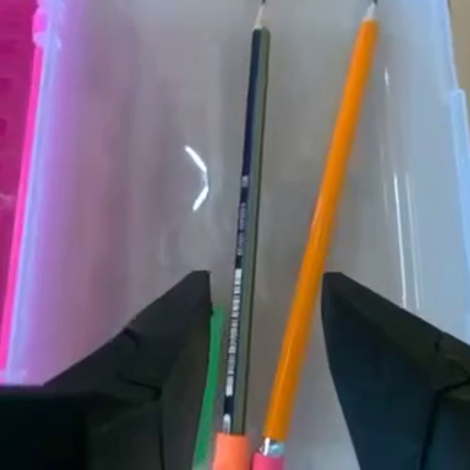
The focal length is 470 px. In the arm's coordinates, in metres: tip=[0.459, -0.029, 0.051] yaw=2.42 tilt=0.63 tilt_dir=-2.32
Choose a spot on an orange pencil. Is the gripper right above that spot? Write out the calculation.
Orange pencil: pixel (288, 383)
Spot straight below the gripper: (257, 313)
Error right in the picture ≈ 0.009 m
Error up in the picture ≈ -0.023 m
Picture right, in the arm's axes = (cos(yaw), sin(yaw)) = (cos(2.42), sin(2.42)) = (-0.751, 0.661)
Picture up, in the arm's axes = (-sin(yaw), cos(yaw)) = (-0.661, -0.751)
Move = error right × picture right + error up × picture up = 0.009 × (-0.751, 0.661) + (-0.023) × (-0.661, -0.751) = (0.008, 0.023) m
New position = tip + move = (0.459, -0.029) + (0.008, 0.023) = (0.467, -0.006) m
Distance to move = √(0.008² + 0.023²) = 0.024 m
Lined up (within 0.02 m)? 0.024 ≥ 0.02, so no
